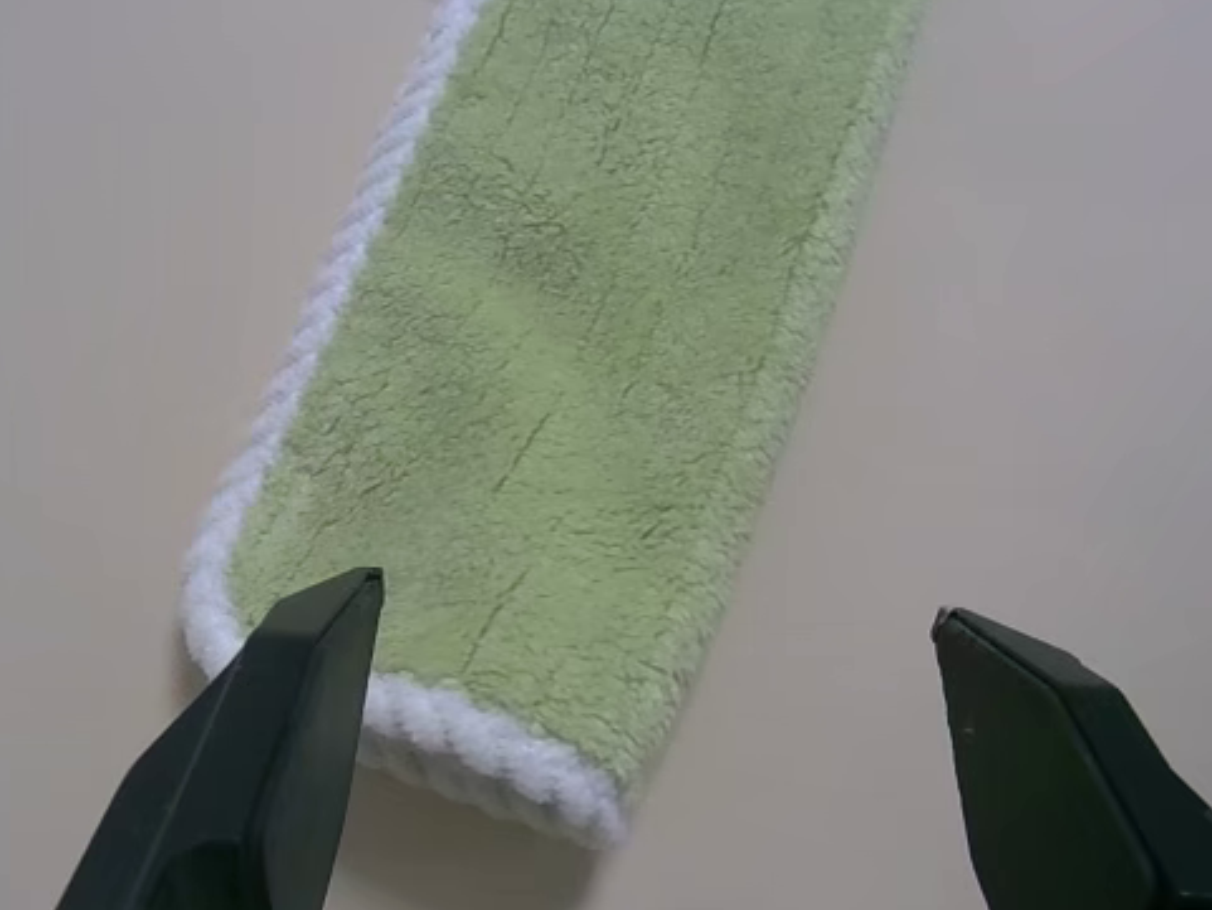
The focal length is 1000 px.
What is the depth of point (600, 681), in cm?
17.0
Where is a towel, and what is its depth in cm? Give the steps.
Pixel: (532, 402)
Opposite edges: (337, 239), (788, 420)
Apparent size = sqrt((788 - 337)**2 + (420 - 239)**2) = 486 px
Actual size ~ 10.2 cm
Depth = focal length * actual size / apparent size = 1000 * 10.2 / 486 = 21.0 cm
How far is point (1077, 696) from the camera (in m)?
0.096
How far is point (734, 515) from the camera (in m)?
0.189
